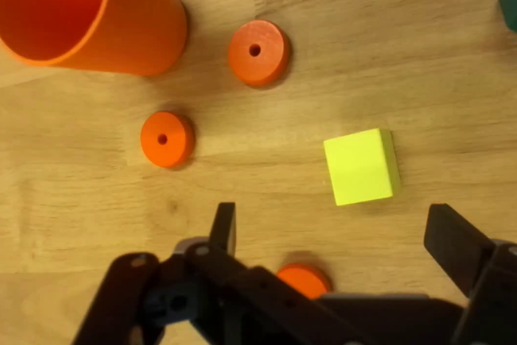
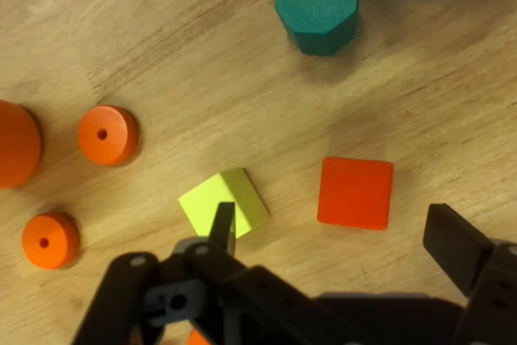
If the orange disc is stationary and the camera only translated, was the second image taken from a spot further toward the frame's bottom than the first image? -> no
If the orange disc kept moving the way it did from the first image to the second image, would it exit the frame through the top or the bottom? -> the bottom
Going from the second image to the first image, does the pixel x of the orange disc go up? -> yes
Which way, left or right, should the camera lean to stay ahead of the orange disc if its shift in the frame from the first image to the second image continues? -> left
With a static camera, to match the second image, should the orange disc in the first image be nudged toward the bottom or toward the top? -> toward the bottom
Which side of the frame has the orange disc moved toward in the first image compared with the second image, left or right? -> right
